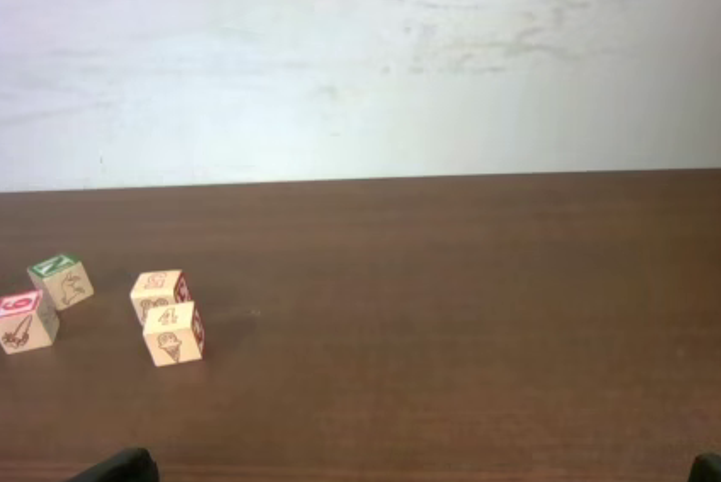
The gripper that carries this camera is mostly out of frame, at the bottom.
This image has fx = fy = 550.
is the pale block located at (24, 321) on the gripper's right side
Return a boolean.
False

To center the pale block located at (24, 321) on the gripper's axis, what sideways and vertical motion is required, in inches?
It's 10.8in left and 4.5in down.

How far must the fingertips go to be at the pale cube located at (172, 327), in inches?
The gap is 12.2in.

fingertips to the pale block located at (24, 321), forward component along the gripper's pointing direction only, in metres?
Around 0.258m forward.

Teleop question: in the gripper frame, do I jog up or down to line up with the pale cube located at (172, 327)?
Shift down.

